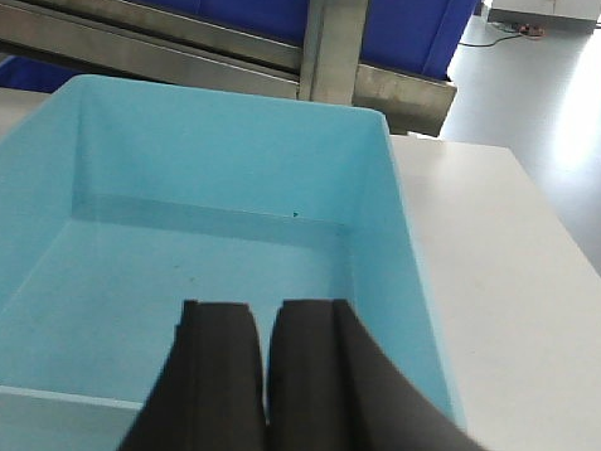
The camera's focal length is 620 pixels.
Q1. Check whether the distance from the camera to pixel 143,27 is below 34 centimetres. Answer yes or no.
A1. no

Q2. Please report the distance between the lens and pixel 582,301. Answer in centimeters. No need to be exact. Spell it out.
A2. fifty centimetres

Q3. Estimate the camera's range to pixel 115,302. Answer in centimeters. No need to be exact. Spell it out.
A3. forty-one centimetres

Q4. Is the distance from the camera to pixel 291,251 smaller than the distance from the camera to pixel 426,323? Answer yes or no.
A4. no

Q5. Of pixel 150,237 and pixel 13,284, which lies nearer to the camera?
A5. pixel 13,284

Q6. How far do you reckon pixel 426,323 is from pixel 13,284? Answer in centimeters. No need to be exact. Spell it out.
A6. twenty-seven centimetres

